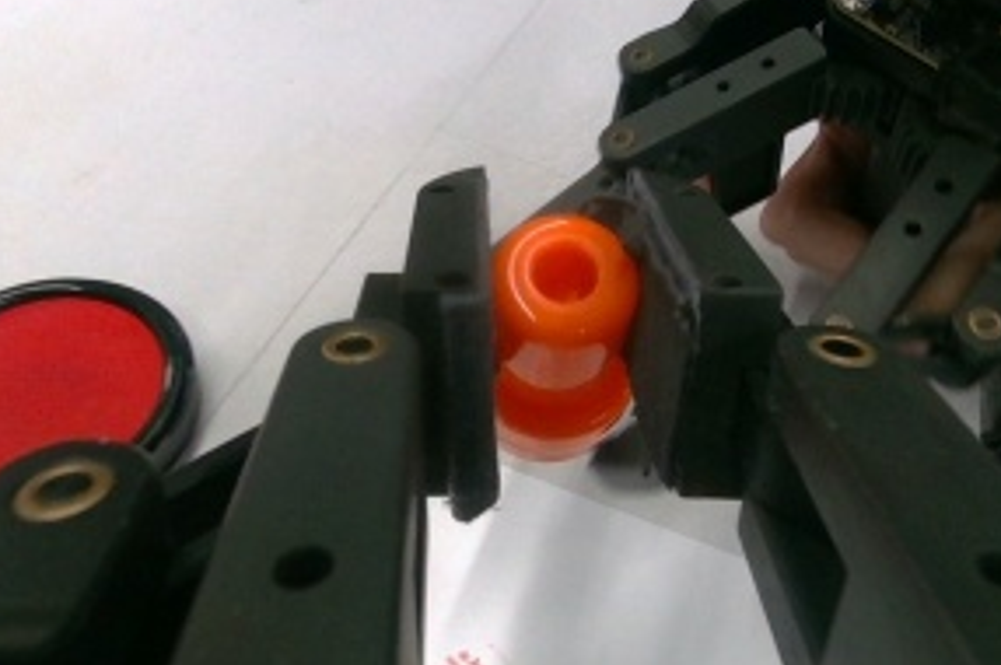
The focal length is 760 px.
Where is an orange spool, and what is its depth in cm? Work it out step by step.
Location: (561, 264)
Edges: (567, 218), (567, 456)
Size in the image = 456 - 218 = 238 px
True size ≈ 3.3 cm
Distance = focal length × true size / size in the image = 760 × 3.3 / 238 = 10.5 cm
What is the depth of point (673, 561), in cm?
18.8
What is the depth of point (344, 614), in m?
0.048
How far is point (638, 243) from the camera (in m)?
0.103
